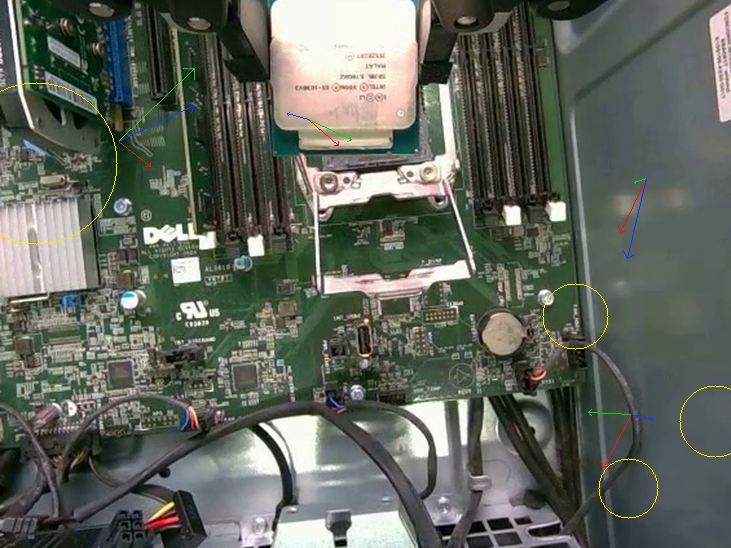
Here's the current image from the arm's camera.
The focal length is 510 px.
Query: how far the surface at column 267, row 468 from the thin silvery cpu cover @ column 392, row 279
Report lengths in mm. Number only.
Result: 114
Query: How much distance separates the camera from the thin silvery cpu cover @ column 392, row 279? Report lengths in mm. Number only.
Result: 244
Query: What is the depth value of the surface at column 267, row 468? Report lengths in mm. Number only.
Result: 259
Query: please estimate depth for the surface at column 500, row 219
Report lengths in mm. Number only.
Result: 233
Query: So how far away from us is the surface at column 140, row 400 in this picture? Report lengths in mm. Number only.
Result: 234
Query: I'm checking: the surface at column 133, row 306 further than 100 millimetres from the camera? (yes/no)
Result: Yes.
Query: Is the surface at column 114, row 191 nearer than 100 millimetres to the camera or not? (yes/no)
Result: No.
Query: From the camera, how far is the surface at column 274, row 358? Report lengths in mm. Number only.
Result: 244
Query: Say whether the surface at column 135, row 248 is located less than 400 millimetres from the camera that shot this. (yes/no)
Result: Yes.
